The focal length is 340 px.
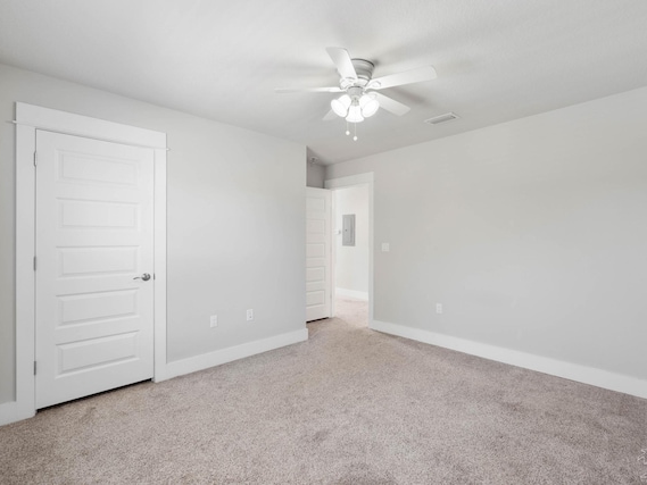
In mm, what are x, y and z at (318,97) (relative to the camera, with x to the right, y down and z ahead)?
(-32, -1222, 2877)

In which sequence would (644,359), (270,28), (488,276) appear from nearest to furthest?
(270,28) → (644,359) → (488,276)

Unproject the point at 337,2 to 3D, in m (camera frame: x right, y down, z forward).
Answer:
(0.07, -1.22, 1.74)

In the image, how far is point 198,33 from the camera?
2042 millimetres

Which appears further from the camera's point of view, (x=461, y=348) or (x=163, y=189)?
(x=461, y=348)

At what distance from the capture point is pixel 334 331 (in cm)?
474

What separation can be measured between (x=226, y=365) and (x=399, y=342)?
79.6 inches

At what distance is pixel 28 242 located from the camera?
2.56 metres

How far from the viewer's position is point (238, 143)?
147 inches

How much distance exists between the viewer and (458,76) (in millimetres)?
2472

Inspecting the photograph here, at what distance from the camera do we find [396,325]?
14.8ft

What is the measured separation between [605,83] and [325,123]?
2.36 metres

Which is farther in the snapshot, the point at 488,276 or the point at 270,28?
the point at 488,276

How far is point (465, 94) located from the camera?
2779mm

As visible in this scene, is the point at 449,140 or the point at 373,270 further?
the point at 373,270

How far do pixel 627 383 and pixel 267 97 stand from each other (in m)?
3.80

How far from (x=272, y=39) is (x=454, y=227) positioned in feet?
9.18

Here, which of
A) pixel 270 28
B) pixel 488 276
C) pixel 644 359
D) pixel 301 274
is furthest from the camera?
pixel 301 274

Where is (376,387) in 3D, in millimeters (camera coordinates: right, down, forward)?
(465, 1248, 2918)

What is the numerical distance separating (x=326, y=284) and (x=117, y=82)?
12.2ft

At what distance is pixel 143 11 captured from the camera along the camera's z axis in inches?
73.3

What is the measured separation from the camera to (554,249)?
10.2 feet

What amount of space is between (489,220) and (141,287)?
137 inches
